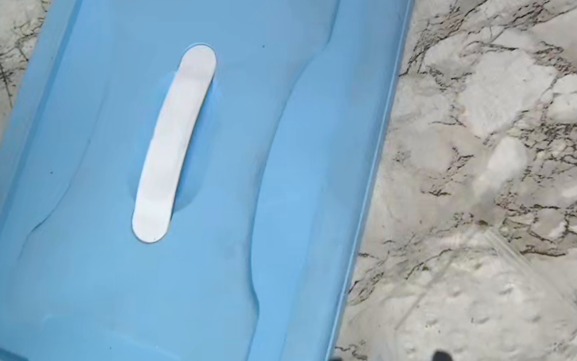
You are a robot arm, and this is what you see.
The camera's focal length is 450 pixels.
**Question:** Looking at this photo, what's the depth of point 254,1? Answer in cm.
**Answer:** Roughly 28.4 cm.

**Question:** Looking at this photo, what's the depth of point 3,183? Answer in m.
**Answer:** About 0.327 m.

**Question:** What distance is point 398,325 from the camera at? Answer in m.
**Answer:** That's 0.251 m.

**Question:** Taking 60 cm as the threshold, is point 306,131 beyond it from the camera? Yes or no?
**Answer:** no

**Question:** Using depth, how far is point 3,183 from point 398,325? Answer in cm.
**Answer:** Approximately 26.0 cm.

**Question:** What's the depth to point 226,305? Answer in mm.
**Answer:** Depth: 271 mm.

